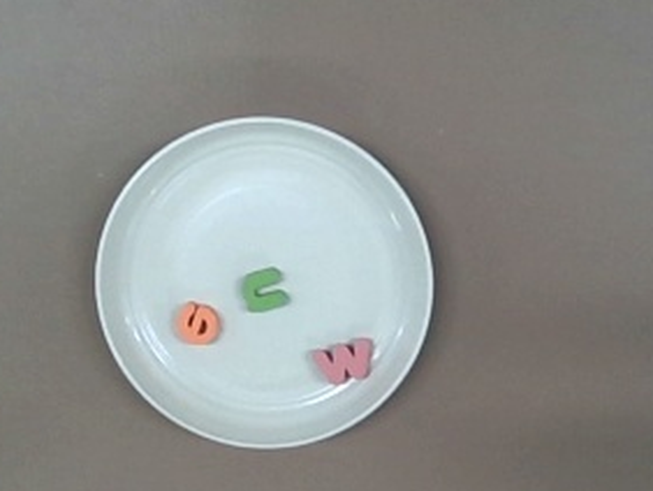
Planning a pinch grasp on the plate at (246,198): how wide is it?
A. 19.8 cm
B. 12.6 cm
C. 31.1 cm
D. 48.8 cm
A
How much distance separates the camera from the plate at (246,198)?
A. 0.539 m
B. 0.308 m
A
